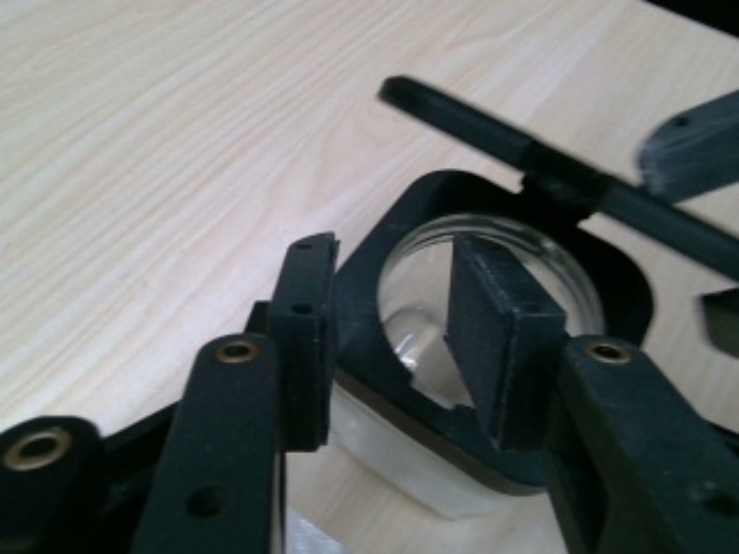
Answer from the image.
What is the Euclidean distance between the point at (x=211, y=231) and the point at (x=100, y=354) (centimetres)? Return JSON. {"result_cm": 7.1}
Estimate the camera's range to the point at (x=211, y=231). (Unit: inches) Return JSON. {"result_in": 9.2}
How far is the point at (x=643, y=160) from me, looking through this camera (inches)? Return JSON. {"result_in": 4.7}
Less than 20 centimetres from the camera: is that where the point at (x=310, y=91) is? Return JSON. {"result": false}
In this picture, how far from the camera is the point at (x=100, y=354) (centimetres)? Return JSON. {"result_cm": 19.9}
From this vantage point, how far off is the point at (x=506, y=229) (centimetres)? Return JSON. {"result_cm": 14.2}
